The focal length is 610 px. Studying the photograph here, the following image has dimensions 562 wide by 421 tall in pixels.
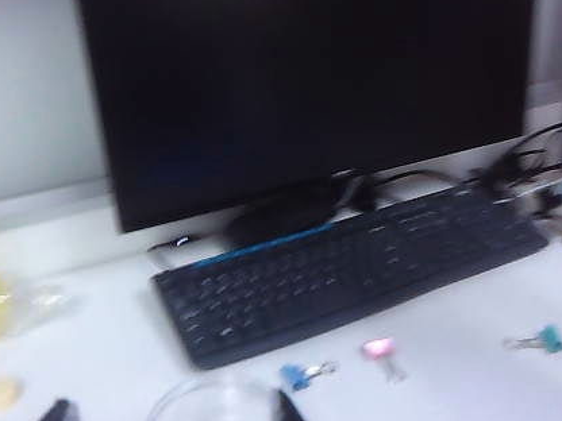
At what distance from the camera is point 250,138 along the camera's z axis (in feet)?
2.22

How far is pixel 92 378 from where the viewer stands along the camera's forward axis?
22.92 inches

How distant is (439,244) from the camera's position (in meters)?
0.72

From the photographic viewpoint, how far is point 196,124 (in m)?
0.64

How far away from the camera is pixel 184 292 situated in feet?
2.12

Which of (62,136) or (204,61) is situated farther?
(62,136)

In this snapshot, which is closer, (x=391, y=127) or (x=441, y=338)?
(x=441, y=338)

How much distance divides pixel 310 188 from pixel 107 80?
348mm

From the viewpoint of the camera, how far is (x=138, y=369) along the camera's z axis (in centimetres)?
59.2

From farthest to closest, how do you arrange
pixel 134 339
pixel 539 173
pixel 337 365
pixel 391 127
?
pixel 539 173
pixel 391 127
pixel 134 339
pixel 337 365

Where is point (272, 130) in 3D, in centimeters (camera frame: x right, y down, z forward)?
(-1.0, -9.0, 68.3)

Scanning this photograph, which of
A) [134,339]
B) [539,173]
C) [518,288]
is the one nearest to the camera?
[134,339]

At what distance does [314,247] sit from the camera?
2.342 feet

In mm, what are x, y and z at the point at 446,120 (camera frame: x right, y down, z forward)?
(205, -113, 777)

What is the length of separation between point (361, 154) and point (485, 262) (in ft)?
0.60

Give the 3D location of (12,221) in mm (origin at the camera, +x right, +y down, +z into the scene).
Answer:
(-313, 14, 700)

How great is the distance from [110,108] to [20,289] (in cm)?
21.7

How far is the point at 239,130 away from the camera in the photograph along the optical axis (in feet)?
2.19

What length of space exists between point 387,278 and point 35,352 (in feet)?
1.22

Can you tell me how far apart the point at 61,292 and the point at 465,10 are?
0.56m

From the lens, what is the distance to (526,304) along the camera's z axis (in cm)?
65.8

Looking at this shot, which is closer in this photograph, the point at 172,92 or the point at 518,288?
the point at 172,92

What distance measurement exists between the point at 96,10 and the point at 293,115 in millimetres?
242
